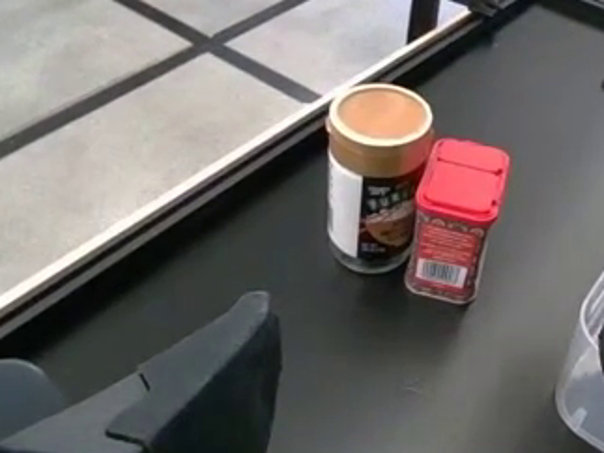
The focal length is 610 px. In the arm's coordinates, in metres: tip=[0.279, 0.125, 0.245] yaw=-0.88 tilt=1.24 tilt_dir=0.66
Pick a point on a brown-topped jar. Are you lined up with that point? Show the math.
Brown-topped jar: pixel (378, 173)
Going straight down, the gripper lands: below the image
Gap right in the image ~ -0.003 m
Gap up in the image ~ 0.235 m
Image right, in the arm's axes = (cos(yaw), sin(yaw)) = (cos(-0.88), sin(-0.88)) = (0.637, -0.771)
Image up, in the arm's axes = (-sin(yaw), cos(yaw)) = (0.771, 0.637)
Move = gap right * image right + gap up * image up = -0.003 * (0.637, -0.771) + 0.235 * (0.771, 0.637) = (0.179, 0.152) m
Goal = tip + move = (0.279, 0.125) + (0.179, 0.152) = (0.458, 0.277) m
Length of the move = sqrt(0.179**2 + 0.152**2) = 0.235 m
Lined up (within 0.02 m)? 0.235 >= 0.02, so no
